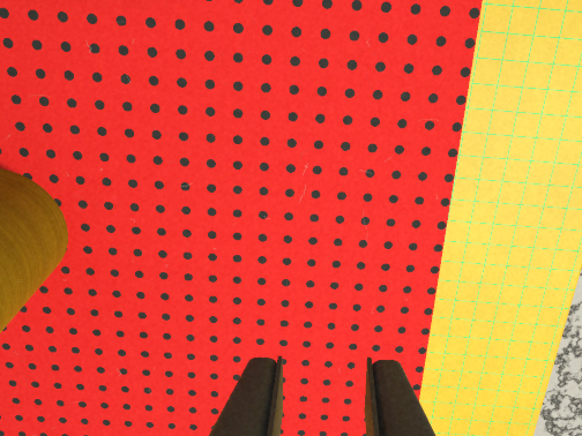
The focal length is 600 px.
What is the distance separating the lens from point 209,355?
0.397m

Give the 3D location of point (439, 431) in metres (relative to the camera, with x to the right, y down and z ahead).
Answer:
(0.103, 0.148, 0.414)

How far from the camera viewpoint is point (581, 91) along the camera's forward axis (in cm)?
31.1

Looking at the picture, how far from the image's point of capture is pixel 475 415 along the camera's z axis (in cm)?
40.7

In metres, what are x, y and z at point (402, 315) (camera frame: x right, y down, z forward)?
(0.070, 0.061, 0.375)

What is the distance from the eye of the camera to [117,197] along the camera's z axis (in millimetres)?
353

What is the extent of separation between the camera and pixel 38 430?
43.1cm

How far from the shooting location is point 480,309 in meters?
0.371

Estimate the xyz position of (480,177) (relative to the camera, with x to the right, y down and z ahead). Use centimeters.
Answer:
(10.8, -2.3, 33.5)

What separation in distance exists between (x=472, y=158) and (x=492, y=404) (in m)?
0.178

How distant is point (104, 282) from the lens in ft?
1.238

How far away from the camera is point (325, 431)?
0.418 metres

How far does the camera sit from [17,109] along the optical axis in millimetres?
334

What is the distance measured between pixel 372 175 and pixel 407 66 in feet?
0.209
